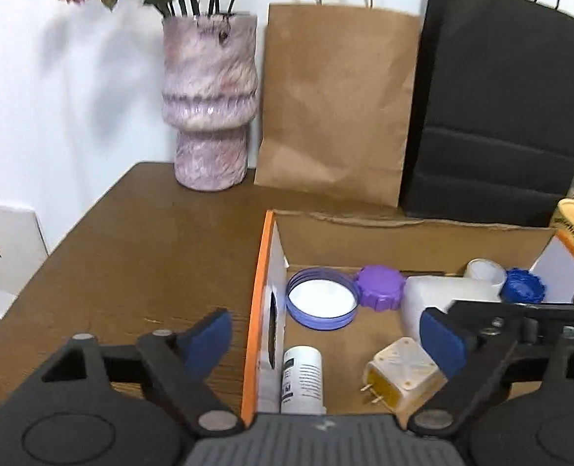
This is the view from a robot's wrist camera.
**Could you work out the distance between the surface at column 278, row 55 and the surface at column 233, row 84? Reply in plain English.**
The distance of the surface at column 278, row 55 from the surface at column 233, row 84 is about 86 mm.

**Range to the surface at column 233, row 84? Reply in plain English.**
Along the camera's viewing axis, the surface at column 233, row 84 is 430 mm out.

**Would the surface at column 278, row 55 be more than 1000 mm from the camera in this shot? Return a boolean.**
false

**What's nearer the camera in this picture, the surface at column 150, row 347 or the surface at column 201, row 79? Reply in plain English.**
Of the surface at column 150, row 347 and the surface at column 201, row 79, the camera is closer to the surface at column 150, row 347.

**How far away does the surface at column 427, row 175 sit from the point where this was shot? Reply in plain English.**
The camera is separated from the surface at column 427, row 175 by 459 mm.

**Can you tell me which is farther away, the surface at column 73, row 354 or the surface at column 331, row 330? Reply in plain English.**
Measured from the camera, the farther of the surface at column 73, row 354 and the surface at column 331, row 330 is the surface at column 331, row 330.

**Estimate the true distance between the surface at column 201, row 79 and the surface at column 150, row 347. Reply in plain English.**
The distance of the surface at column 201, row 79 from the surface at column 150, row 347 is about 394 mm.

